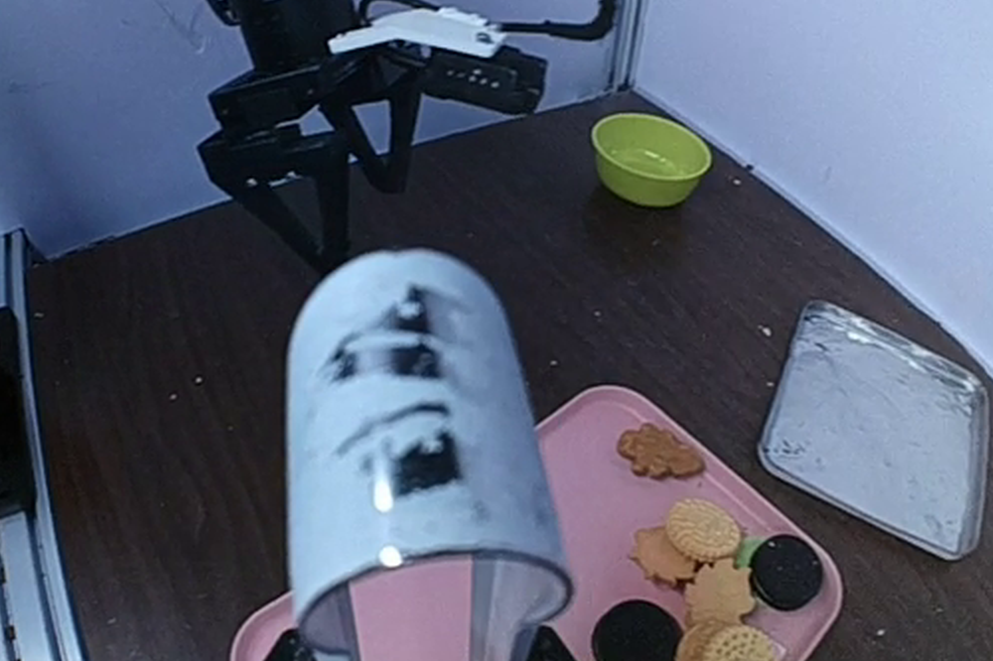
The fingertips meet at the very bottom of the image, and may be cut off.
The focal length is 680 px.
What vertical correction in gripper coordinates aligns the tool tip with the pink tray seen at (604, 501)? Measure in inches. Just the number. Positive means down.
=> 7.1
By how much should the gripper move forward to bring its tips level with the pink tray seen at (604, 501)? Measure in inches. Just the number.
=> 9.4
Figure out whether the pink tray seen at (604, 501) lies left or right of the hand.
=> right
